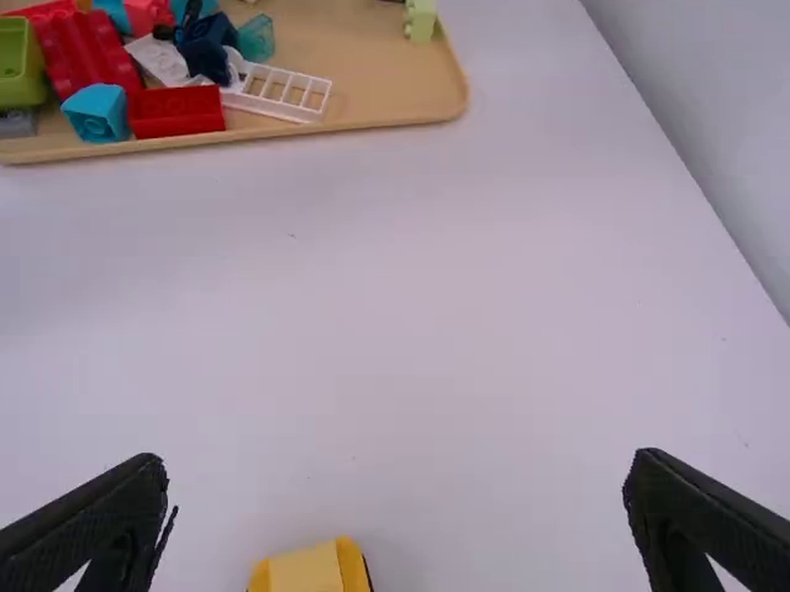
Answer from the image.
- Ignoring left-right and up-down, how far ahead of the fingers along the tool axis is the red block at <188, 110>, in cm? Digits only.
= 30.2
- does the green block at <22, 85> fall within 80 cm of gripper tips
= Yep
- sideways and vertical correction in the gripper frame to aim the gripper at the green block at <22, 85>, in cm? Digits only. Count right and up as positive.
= [-25.4, 6.3]
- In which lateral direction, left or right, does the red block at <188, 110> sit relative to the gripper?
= left
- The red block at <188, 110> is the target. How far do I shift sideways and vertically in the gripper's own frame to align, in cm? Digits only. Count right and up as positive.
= [-15.3, 4.6]
